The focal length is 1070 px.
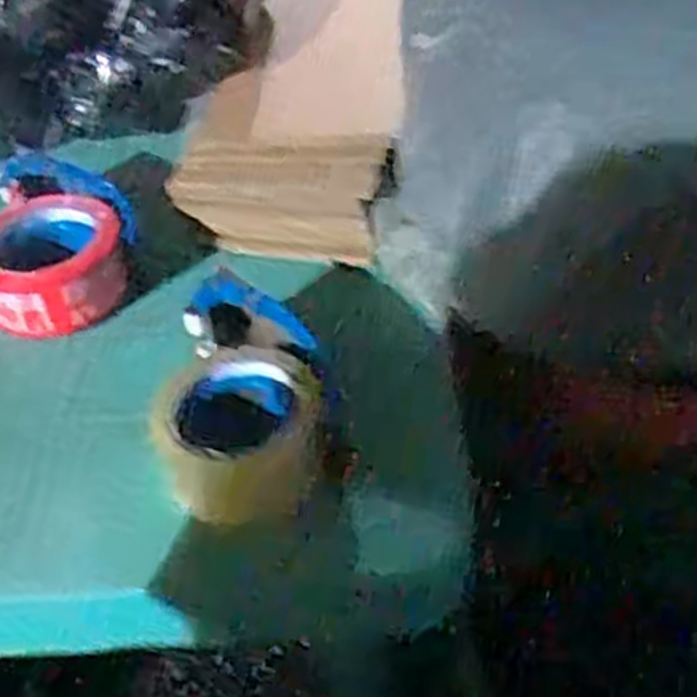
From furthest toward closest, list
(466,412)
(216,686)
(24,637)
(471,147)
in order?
(216,686) > (466,412) > (471,147) > (24,637)

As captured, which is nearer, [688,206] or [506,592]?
[688,206]

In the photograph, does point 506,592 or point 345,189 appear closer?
point 345,189

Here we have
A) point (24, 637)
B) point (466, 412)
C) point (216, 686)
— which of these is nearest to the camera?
point (24, 637)

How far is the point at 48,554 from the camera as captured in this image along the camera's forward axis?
0.62 meters

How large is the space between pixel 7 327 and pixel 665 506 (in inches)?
19.54

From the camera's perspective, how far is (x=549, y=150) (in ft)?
2.09

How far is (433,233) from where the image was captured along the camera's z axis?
717 mm

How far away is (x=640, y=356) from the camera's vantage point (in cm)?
73.1

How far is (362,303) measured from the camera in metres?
0.78

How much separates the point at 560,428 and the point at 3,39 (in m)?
0.53

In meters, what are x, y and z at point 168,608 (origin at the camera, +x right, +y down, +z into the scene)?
(-0.099, 0.143, 0.608)

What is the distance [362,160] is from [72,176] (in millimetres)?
216

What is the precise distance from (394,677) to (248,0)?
555 millimetres

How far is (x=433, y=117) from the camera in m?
0.72

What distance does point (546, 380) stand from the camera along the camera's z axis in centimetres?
75.9

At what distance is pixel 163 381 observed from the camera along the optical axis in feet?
2.23

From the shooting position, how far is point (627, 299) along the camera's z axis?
0.69m

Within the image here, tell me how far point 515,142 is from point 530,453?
25.6 cm

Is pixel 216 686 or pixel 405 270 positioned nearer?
pixel 405 270

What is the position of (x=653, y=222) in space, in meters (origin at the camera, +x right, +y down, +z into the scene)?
(0.187, -0.077, 0.648)

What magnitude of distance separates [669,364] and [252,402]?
11.48 inches

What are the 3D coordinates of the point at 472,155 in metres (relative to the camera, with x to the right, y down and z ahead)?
(0.081, -0.125, 0.687)
